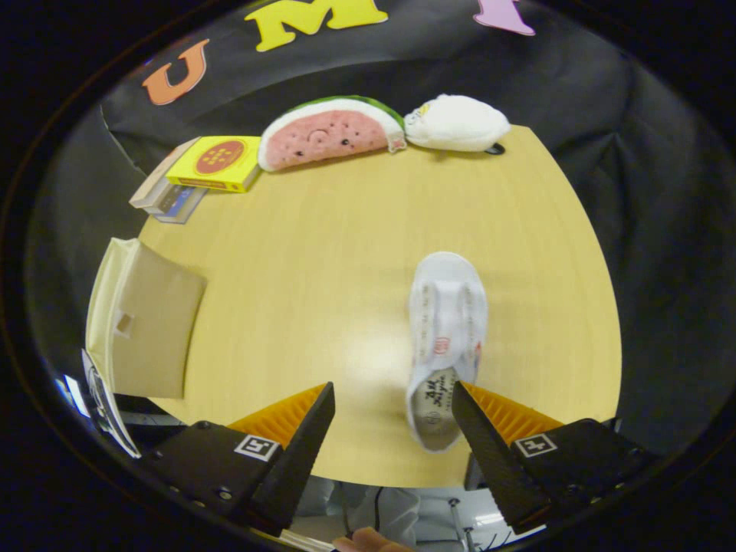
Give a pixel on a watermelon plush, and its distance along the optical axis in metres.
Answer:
(326, 132), 0.369 metres

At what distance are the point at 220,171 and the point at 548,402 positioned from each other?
0.74 metres

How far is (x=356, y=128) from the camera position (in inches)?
14.47

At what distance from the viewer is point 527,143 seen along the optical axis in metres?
0.40

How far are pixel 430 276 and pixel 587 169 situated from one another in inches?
34.88

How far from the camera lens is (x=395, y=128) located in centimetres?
37.9

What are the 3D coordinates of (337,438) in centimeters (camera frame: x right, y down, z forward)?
(-4.3, 21.7, 22.7)

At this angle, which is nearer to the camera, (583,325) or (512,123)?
(583,325)

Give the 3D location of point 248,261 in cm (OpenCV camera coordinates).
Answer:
(-20.1, -2.9, 37.7)

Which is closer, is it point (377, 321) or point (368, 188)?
point (377, 321)

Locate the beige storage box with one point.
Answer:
(142, 322)

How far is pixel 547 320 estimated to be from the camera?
23.8 cm

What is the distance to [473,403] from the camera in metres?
0.10

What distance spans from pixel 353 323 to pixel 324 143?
0.36 meters

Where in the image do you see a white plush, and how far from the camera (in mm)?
[456,123], 315 mm

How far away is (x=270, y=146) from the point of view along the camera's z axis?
39.0cm

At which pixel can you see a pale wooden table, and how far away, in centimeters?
[330, 253], 35.0 centimeters

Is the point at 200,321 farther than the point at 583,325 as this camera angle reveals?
Yes

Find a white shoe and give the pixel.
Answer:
[446,337]

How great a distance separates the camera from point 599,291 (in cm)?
23.2

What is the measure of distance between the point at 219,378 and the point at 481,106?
2.147 feet

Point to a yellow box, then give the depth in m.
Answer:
[216, 162], 0.443 m

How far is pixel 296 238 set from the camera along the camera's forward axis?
37.8cm
